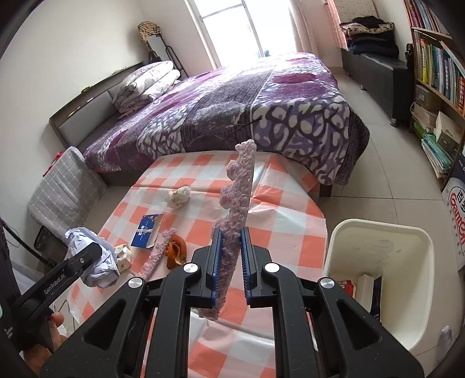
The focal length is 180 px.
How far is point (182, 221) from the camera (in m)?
0.39
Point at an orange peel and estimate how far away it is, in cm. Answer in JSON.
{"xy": [175, 253], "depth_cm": 31.7}
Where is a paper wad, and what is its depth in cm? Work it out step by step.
Pixel: (178, 197)
Opposite edges: (176, 189), (182, 206)
Span in pixels = √((182 − 176)² + (206 − 189)²) = 18 px
Physical span ≈ 4.1 cm
Distance = focal length × physical span / span in pixels = 180 × 4.1 / 18 = 41.0 cm
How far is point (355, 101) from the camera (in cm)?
103.2
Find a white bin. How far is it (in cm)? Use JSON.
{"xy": [377, 232], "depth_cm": 23.7}
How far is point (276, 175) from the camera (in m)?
0.40
